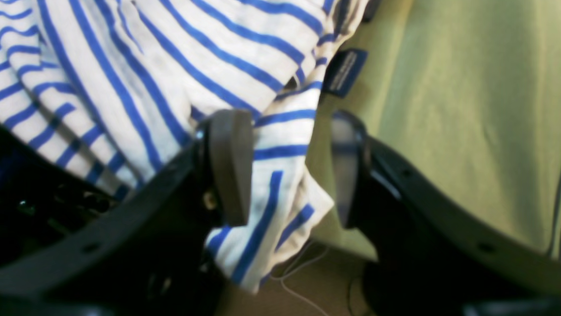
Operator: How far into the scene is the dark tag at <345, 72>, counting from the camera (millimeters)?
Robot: 168 millimeters.
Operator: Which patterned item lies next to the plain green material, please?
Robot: The striped fabric
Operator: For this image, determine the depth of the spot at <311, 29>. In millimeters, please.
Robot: Roughly 140 millimeters from the viewpoint.
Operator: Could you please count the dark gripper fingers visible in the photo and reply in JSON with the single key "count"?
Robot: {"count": 2}
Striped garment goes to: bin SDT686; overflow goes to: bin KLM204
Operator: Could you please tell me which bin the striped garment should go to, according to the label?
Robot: Bin SDT686
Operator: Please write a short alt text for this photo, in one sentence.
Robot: A robot gripper reaches over a crumpled blue-and-white striped cloth beside a green surface.
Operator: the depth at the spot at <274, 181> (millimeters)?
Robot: Depth: 142 millimeters.
